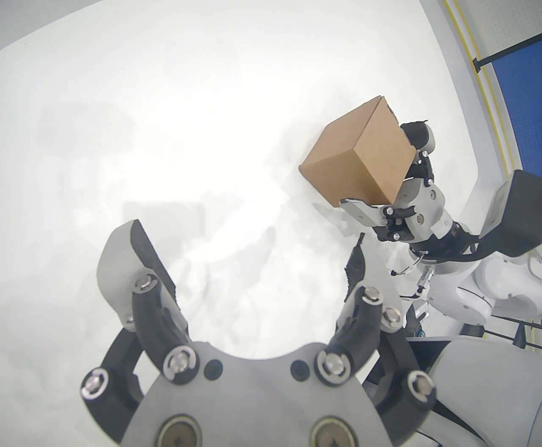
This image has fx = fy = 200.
[request] Can you tell me whether the spot at pixel [235, 237] or the spot at pixel [65, 213] is closer to the camera? Reply in plain English.
[reply] The spot at pixel [65, 213], by the look of it.
[request] I'd like the distance from the camera to the spot at pixel [460, 184]. Measure in cm. Reply in plain English.
[reply] It's 45.9 cm away.
[request] farther from camera: the spot at pixel [444, 404] than the spot at pixel [259, 327]? Return a boolean.
[reply] true
